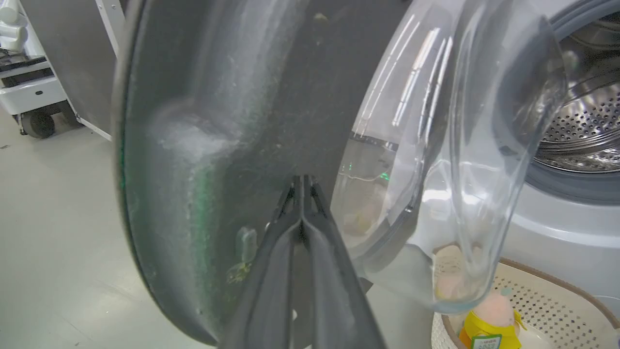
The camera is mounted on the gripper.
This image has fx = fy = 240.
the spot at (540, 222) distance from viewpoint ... 0.438 meters
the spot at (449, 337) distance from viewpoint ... 0.396 meters
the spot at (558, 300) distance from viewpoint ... 0.449 meters
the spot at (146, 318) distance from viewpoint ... 0.568 meters
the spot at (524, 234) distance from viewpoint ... 0.455 meters
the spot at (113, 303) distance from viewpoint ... 0.597 meters
